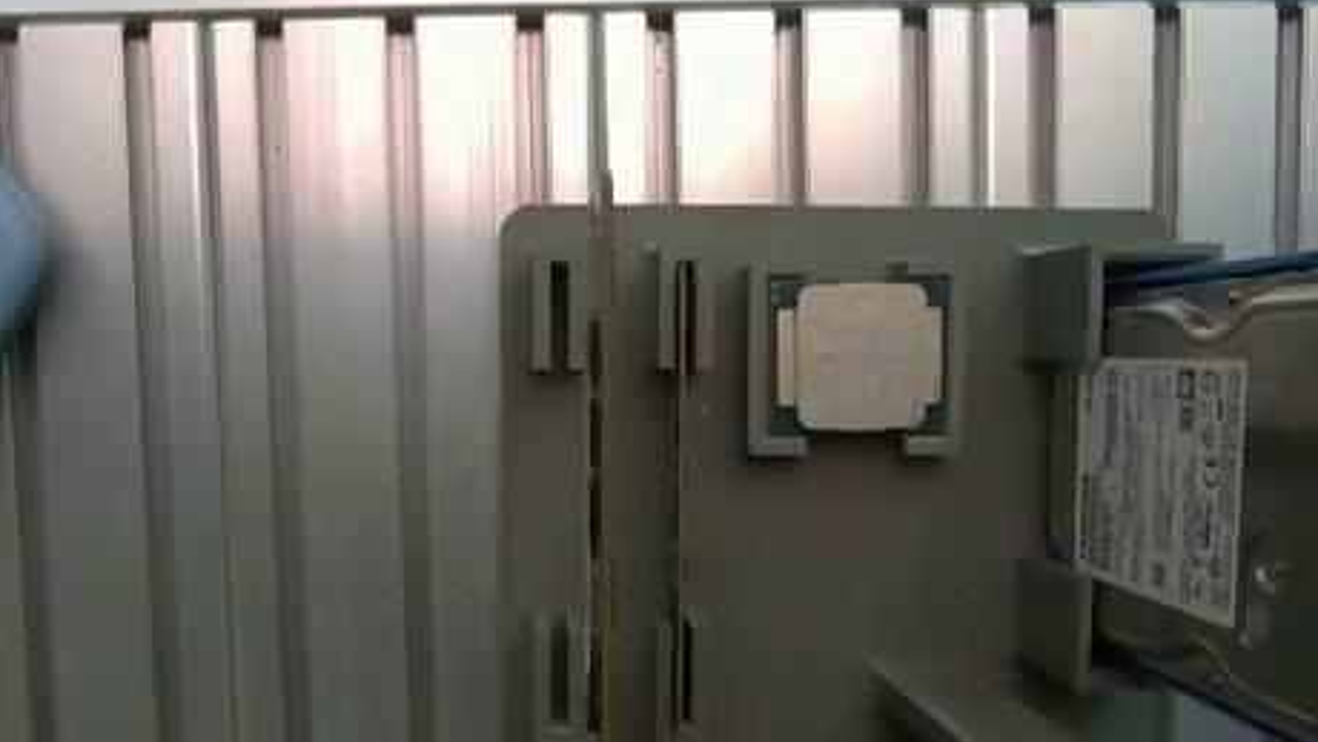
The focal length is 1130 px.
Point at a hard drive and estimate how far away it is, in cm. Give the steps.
Pixel: (1259, 434)
Edge pixels: (1256, 270), (1256, 723)
Apparent size = 723 − 270 = 453 px
True size ≈ 10.2 cm
Distance = focal length × true size ÷ apparent size = 1130 × 10.2 ÷ 453 = 25.4 cm
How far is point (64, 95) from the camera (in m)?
0.338
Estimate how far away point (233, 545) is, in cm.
34.9
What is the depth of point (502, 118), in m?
0.343
